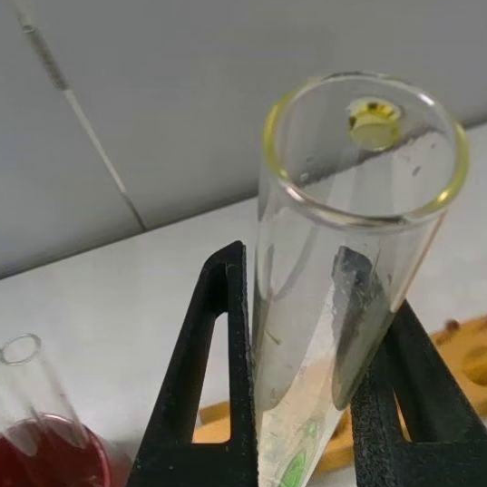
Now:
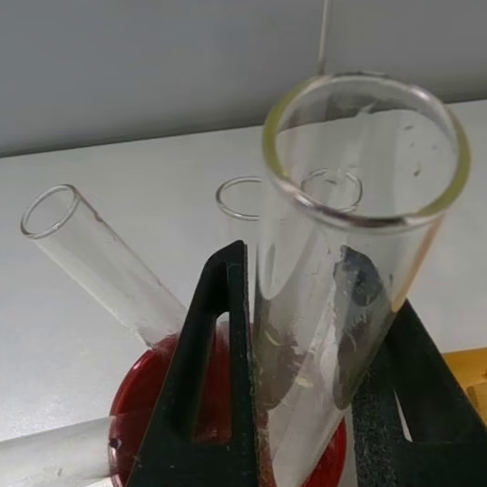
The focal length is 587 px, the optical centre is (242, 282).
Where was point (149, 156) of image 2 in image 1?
[13, 291]
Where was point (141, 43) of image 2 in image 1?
out of view
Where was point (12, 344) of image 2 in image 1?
out of view
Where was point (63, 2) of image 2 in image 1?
out of view
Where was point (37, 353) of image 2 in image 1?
out of view
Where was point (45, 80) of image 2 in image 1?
out of view
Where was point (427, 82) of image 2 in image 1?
[207, 195]
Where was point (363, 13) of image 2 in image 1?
[129, 170]
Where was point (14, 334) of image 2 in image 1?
out of view
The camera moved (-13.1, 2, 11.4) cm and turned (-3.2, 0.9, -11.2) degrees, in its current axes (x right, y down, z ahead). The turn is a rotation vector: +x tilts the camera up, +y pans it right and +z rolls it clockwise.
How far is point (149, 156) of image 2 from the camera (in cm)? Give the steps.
In image 1: (13, 291)
Lens distortion: small
Corrected for the turn = (13, 291) rotated by (3.2, -0.9, 11.2) degrees = (8, 212)
Parallax in x = 8 - 149 = -141 px
Pixels from centre = 8 - 242 = -234 px
Depth = (focal length · move right - pixels from centre · move ahead) / parallax = (587 · (-13.1) - (-234) · 11.4) / (-141) = (-7689.7 - (-2667.6)) / (-141) = -5022.1 / (-141) = 35.6 cm
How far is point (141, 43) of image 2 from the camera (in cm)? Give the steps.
In image 1: out of view, so can't triangulate
Depth by eye ≈ 30.0 cm
